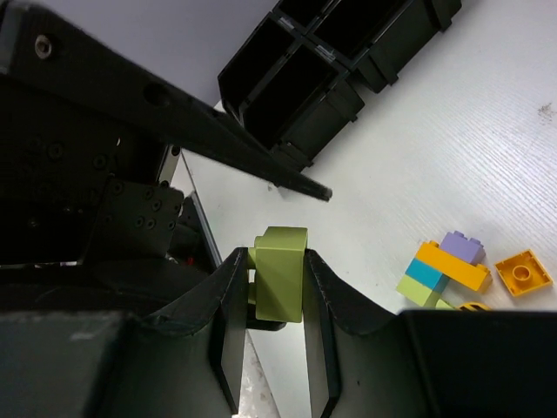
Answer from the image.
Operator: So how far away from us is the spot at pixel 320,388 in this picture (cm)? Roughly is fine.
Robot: Estimated at 8 cm.
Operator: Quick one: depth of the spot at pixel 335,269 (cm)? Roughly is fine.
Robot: The camera is 43 cm from the spot at pixel 335,269.
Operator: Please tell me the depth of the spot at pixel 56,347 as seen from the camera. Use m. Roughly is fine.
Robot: About 0.03 m.
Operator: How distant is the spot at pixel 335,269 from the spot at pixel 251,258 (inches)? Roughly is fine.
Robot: Straight line: 12 in.
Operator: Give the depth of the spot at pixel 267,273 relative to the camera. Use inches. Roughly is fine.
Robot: Approximately 5 in.
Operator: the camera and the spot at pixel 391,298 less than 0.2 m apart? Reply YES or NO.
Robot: NO
